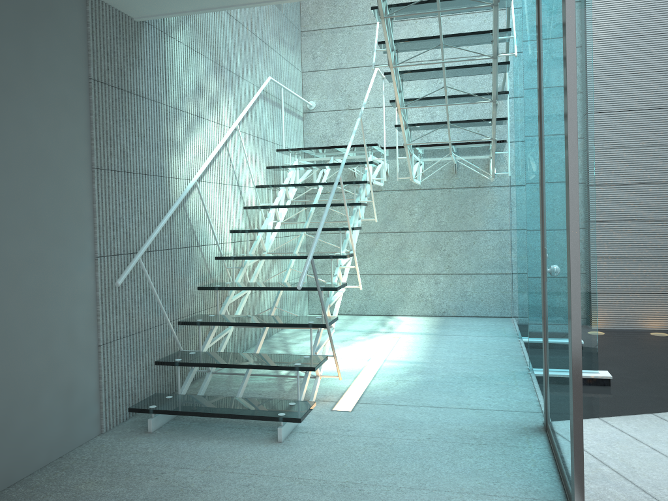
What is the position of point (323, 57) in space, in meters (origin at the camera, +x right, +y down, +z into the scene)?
(-0.10, -1.71, 5.70)

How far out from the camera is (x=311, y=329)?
2965 mm

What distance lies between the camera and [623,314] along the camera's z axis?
4940 mm

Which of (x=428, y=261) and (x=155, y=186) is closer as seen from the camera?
(x=155, y=186)

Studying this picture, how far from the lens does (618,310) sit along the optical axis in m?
4.95

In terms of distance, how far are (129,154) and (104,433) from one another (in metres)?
1.33

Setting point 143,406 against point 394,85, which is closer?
point 143,406

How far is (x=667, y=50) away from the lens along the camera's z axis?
15.8ft

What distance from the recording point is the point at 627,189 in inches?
194

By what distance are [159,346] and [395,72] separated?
88.3 inches

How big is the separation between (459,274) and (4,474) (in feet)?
13.5

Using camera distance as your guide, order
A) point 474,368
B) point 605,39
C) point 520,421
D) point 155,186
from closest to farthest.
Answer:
point 520,421, point 155,186, point 474,368, point 605,39

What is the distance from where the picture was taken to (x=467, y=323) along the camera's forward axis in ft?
16.7

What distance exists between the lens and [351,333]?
4.82 m

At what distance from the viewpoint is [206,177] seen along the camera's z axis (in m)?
3.69

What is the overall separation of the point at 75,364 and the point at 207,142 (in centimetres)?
172

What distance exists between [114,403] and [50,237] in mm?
873

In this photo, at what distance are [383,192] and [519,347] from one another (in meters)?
2.07

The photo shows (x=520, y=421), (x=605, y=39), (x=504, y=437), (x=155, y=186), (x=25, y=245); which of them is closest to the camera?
(x=25, y=245)

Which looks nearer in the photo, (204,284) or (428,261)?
(204,284)

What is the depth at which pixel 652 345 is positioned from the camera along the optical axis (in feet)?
14.2

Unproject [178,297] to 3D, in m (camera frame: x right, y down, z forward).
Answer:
(-0.89, 0.38, 3.32)

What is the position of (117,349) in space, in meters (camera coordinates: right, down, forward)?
(-1.03, 0.57, 2.76)
